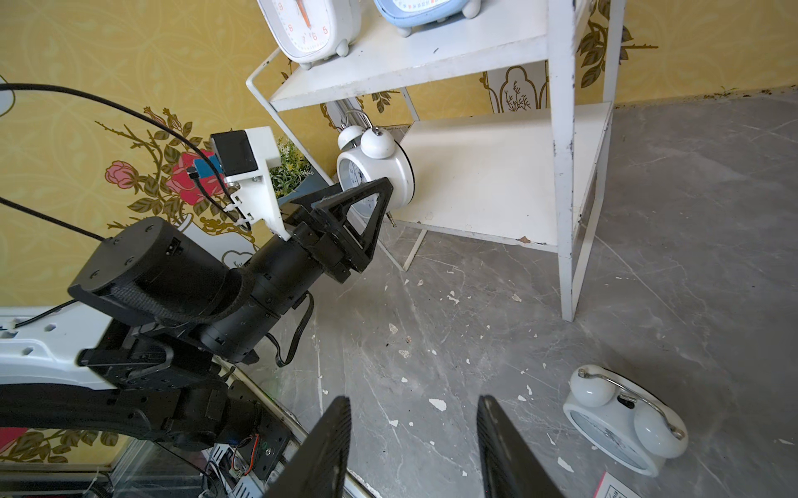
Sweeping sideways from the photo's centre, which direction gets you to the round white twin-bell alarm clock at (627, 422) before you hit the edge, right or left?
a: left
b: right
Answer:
b
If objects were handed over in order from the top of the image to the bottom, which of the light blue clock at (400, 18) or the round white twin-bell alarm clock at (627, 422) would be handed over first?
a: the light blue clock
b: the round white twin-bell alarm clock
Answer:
a
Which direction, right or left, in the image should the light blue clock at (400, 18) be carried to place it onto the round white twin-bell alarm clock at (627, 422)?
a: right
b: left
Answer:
a
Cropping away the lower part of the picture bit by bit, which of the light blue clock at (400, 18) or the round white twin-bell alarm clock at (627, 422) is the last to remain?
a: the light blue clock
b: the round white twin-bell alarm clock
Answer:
a
